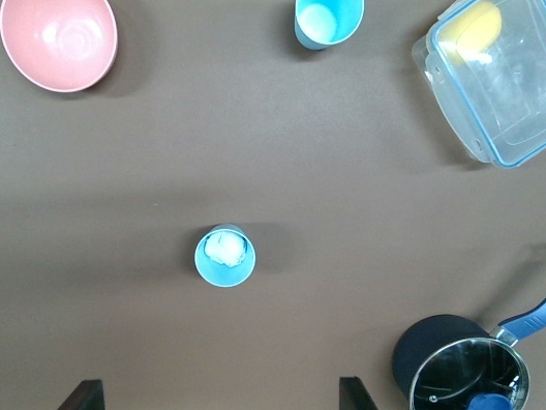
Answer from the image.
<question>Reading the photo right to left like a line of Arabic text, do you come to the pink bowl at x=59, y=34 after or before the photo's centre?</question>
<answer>after</answer>
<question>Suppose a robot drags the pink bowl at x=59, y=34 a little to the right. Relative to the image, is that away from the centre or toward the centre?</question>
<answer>toward the centre</answer>
